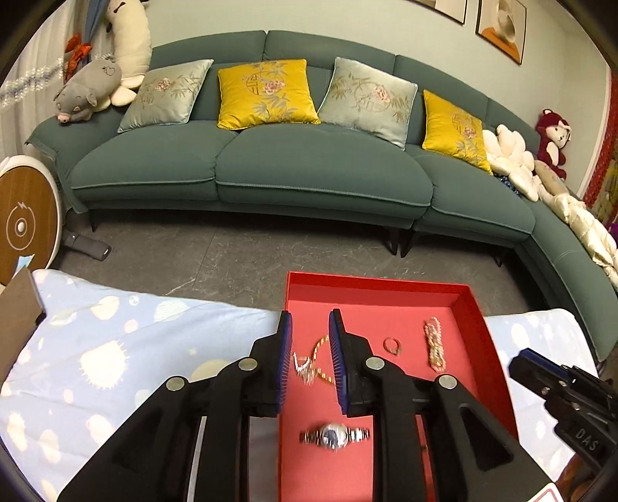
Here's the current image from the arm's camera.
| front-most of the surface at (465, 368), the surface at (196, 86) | The surface at (465, 368). |
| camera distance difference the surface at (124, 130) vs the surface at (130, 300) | 51.7 cm. |
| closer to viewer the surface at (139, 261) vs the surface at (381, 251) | The surface at (139, 261). |
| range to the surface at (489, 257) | 110.1 cm. |
